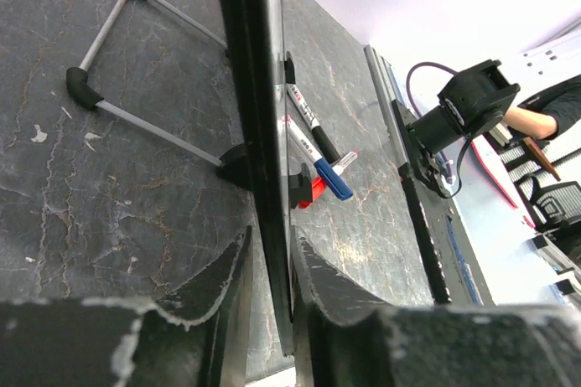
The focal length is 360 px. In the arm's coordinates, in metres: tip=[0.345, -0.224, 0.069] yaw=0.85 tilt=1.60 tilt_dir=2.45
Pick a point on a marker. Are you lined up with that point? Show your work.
Marker: pixel (337, 186)
Where the gripper would land if it went straight down: (197, 290)
Offset right in the picture ≈ 0.106 m
Offset up in the picture ≈ 0.120 m
Picture right, in the arm's axes = (cos(yaw), sin(yaw)) = (cos(0.85), sin(0.85)) = (0.660, 0.751)
Picture up, in the arm's axes = (-sin(yaw), cos(yaw)) = (-0.751, 0.660)
Move = offset right × picture right + offset up × picture up = 0.106 × (0.660, 0.751) + 0.120 × (-0.751, 0.660) = (-0.020, 0.159) m
New position = tip + move = (0.345, -0.224) + (-0.020, 0.159) = (0.325, -0.065) m
Length of the move = √((-0.020)² + 0.159²) = 0.160 m
Lined up (within 0.02 m)? 0.160 ≥ 0.02, so no
